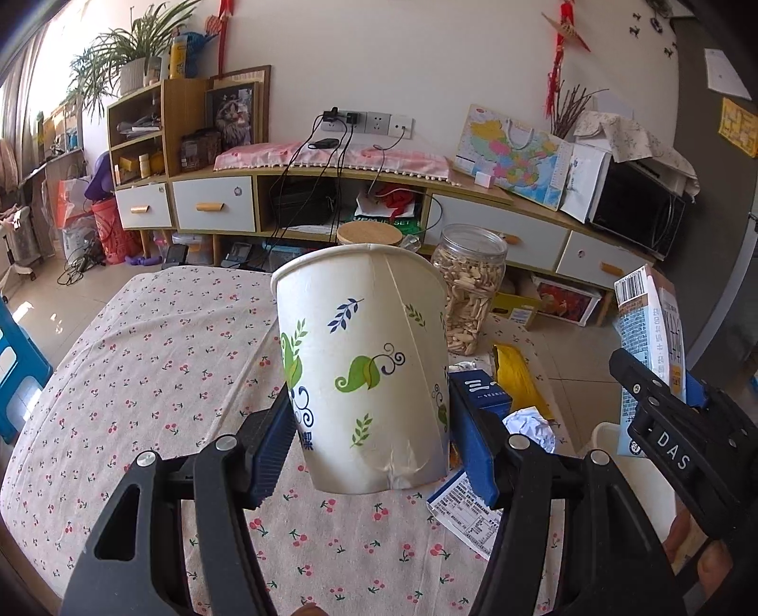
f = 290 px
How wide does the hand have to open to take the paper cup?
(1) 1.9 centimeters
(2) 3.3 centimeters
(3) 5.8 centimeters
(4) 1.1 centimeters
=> 3
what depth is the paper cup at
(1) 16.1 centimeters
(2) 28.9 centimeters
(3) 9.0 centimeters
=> 3
